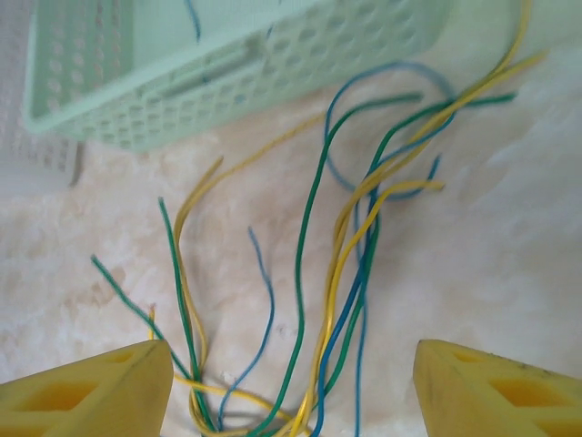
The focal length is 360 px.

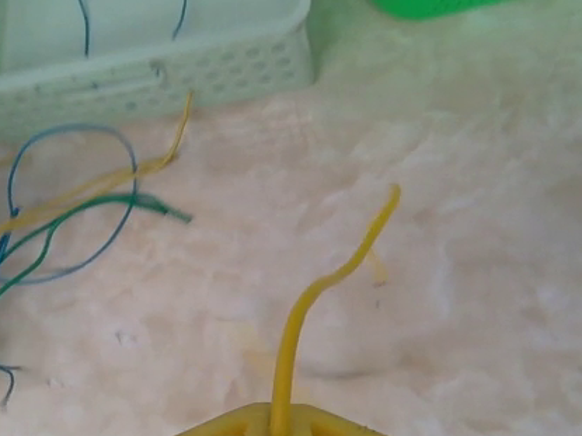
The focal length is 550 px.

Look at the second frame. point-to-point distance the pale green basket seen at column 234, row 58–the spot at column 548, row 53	191 millimetres.
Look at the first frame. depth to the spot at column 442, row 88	199 millimetres.
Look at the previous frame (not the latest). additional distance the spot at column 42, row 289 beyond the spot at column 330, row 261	117 millimetres.
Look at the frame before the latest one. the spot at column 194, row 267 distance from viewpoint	253 millimetres.
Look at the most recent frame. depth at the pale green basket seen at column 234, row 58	304 millimetres.
